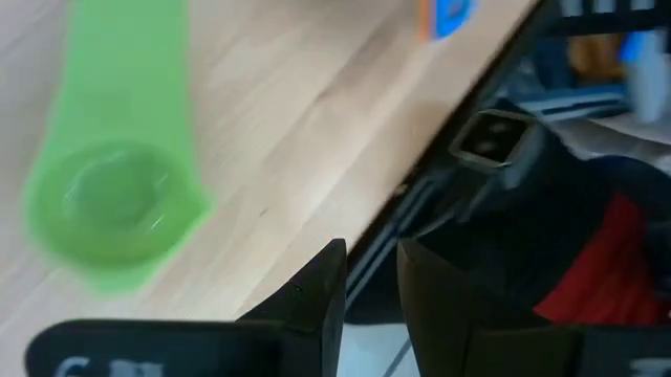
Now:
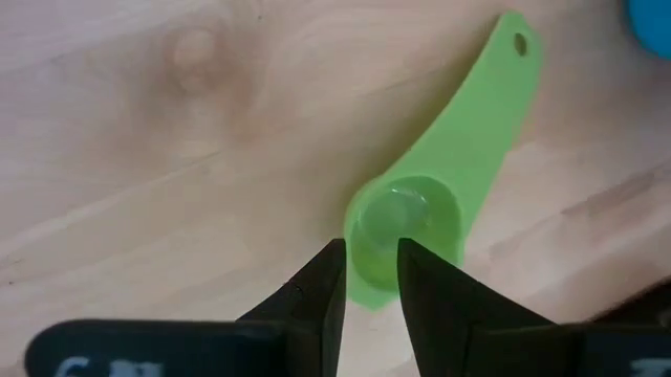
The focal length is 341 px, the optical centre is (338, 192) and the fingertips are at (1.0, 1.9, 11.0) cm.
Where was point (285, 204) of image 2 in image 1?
out of view
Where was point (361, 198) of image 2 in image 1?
[27, 198]
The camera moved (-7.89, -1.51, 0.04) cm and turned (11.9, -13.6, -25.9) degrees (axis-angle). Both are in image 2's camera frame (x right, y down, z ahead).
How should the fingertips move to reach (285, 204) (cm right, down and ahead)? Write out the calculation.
In image 1: out of view, so can't triangulate
Estimated depth: about 14.8 cm
Right of the camera = (x - centre x) * depth / focal length = (285 - 338) * 14.8 / 341 = -2.3 cm
Down from the camera = (y - centre y) * depth / focal length = (204 - 192) * 14.8 / 341 = 0.5 cm
Offset = (right, down, depth) - fingertips = (-2.3, 0.5, 14.8) - (1.0, 1.9, 11.0) = (-3.3, -1.4, 3.8) cm
Is that point where the fingertips would close? no
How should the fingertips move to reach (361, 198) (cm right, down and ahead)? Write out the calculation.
In image 1: (27, 198)
Lens distortion: small
With the camera's turn undone = (27, 198) rotated by (-11.9, 13.6, 25.9) degrees = (160, 162)
Parallax in x = 160 - 361 = -201 px
Pixels from centre = 160 - 338 = -178 px
Depth = (focal length * move right - pixels from centre * move ahead) / parallax = (341 * (-7.89) - (-178) * 0.04) / (-201) = (-2690.49 - (-7.12)) / (-201) = -2683.37 / (-201) = 13.4 cm
Right of the camera = (x - centre x) * depth / focal length = (361 - 338) * 13.4 / 341 = 0.9 cm
Down from the camera = (y - centre y) * depth / focal length = (198 - 192) * 13.4 / 341 = 0.2 cm
Offset = (right, down, depth) - fingertips = (0.9, 0.2, 13.4) - (1.0, 1.9, 11.0) = (-0.1, -1.7, 2.4) cm
Is that point where the fingertips would close? no
